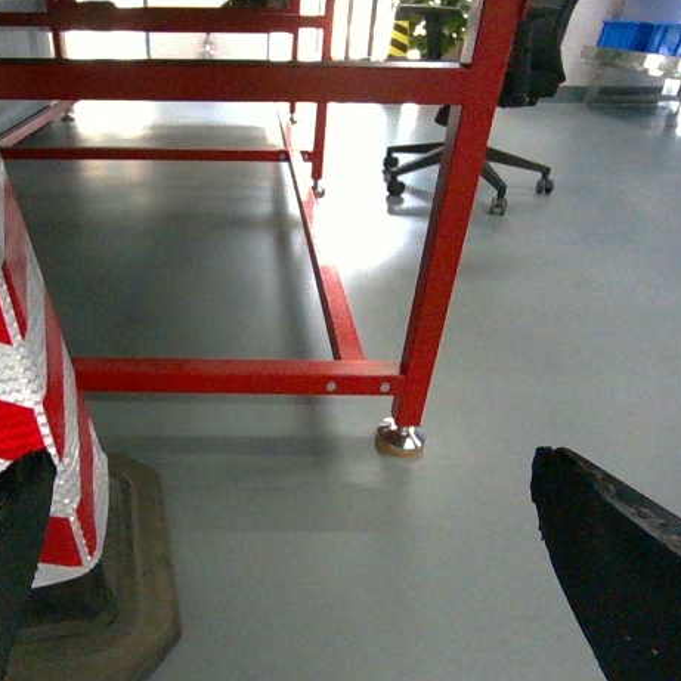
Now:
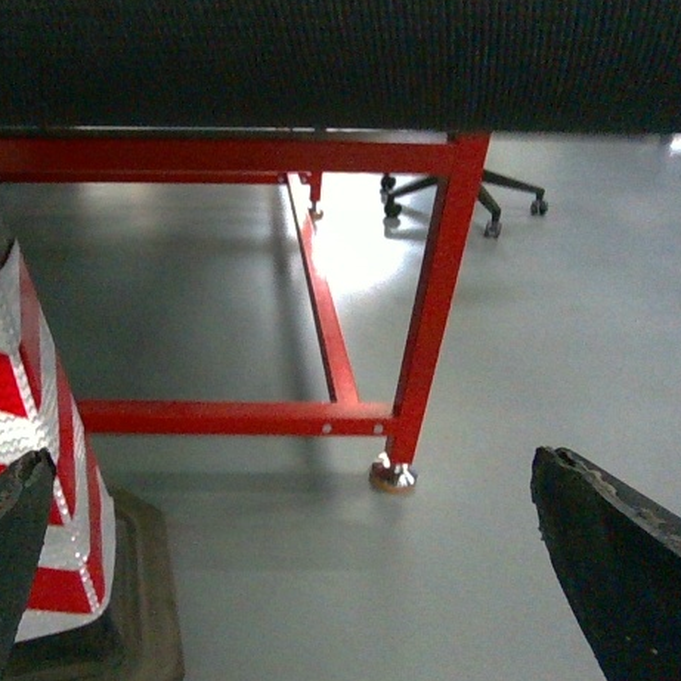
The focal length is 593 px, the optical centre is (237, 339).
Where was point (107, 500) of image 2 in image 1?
[100, 453]
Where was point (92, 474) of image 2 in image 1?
[83, 424]
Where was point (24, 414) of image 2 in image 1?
[8, 340]
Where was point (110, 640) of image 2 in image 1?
[102, 597]
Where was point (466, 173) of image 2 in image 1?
[479, 106]
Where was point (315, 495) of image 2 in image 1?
[318, 458]
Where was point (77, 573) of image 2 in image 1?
[66, 521]
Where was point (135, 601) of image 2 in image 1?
[129, 560]
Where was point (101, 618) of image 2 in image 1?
[92, 571]
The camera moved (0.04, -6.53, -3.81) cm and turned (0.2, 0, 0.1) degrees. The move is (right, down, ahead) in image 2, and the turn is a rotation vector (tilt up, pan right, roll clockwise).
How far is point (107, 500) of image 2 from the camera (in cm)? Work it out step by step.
Same point in image 1: (100, 453)
Lens distortion: small
With the camera's turn undone = (100, 453) rotated by (-0.2, 0, -0.1) degrees = (100, 455)
Shift in y = 455 - 500 = -45 px
Pixels from centre = 455 - 339 = 116 px
Depth = (focal length · move down - pixels from centre · move ahead) / shift = (593 · (-6.53) - 116 · (-3.81)) / (-45) = (-3872.29 - (-441.96)) / (-45) = -3430.33 / (-45) = 76.2 cm
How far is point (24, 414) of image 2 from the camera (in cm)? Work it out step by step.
Same point in image 1: (8, 340)
Lens distortion: small
With the camera's turn undone = (8, 340) rotated by (-0.2, 0, -0.1) degrees = (8, 342)
Shift in y = 342 - 414 = -72 px
Pixels from centre = 342 - 339 = 3 px
Depth = (focal length · move down - pixels from centre · move ahead) / shift = (593 · (-6.53) - 3 · (-3.81)) / (-72) = (-3872.29 - (-11.43)) / (-72) = -3860.86 / (-72) = 53.6 cm
